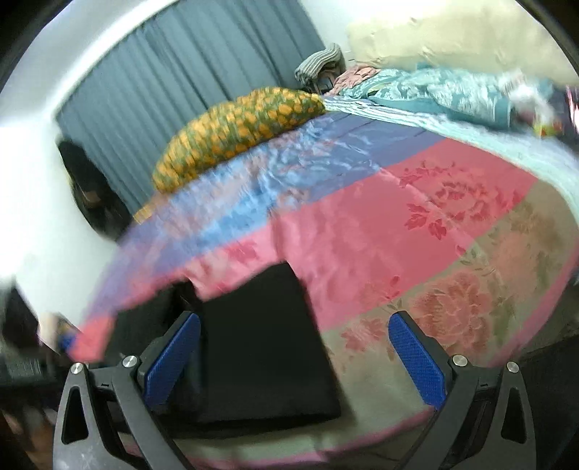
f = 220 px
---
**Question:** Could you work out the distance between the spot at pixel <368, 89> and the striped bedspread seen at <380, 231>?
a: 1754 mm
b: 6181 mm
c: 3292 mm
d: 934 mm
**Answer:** d: 934 mm

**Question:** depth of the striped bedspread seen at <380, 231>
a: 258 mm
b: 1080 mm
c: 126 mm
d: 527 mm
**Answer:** a: 258 mm

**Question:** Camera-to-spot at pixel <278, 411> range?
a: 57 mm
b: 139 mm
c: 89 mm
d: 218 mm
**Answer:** b: 139 mm

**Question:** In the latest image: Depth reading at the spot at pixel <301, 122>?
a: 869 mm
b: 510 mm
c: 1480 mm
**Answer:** a: 869 mm

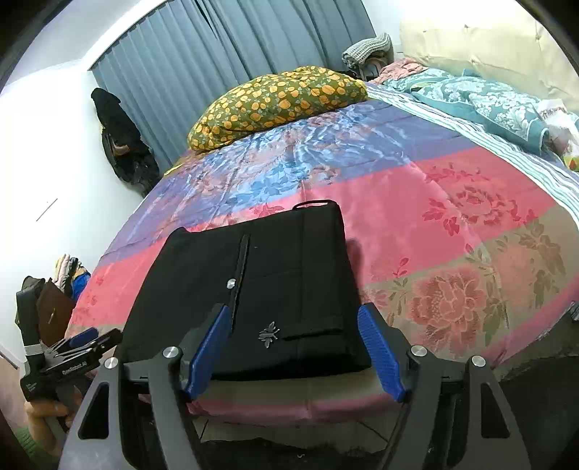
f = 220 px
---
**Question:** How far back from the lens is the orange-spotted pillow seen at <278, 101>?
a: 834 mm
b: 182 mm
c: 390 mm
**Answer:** a: 834 mm

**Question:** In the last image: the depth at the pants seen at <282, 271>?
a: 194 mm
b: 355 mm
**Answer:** a: 194 mm

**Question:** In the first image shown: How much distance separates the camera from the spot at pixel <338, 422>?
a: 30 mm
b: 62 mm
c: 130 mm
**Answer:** c: 130 mm

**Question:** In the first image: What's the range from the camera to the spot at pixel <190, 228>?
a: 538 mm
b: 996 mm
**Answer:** a: 538 mm

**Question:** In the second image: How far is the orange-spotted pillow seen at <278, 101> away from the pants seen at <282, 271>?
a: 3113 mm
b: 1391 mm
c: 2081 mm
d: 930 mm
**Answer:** d: 930 mm

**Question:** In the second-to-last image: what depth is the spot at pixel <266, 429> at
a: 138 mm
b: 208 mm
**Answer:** a: 138 mm

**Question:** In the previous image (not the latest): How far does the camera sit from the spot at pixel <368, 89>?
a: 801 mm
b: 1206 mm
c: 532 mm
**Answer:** a: 801 mm

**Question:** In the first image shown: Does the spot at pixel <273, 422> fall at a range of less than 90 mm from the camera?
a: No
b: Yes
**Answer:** a: No

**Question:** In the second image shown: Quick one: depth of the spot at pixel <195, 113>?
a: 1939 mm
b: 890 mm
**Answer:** a: 1939 mm

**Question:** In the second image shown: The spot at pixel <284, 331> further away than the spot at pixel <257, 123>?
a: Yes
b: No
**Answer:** b: No

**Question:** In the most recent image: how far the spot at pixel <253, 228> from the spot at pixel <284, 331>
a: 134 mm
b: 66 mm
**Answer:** a: 134 mm

